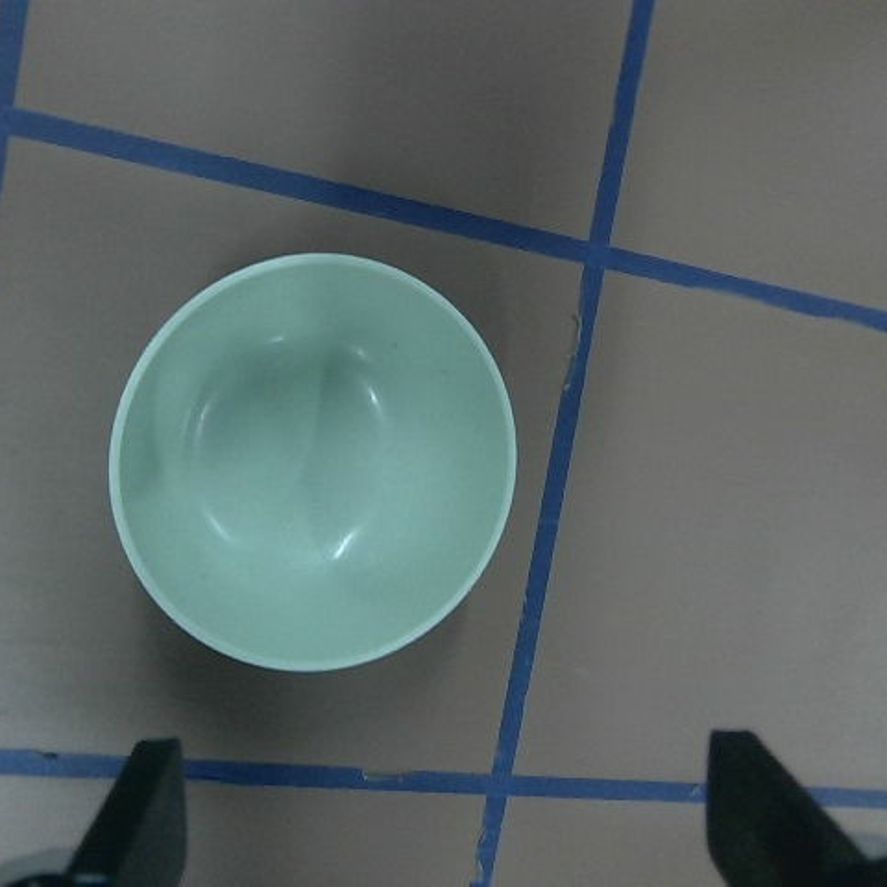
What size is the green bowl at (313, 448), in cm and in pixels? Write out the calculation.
Real size ~ 13.6 cm
Opposite edges: (312, 255), (312, 669)
Apparent size = 669 - 255 = 414 px
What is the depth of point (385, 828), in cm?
37.3
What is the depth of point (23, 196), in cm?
30.9
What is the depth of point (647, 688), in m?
0.398
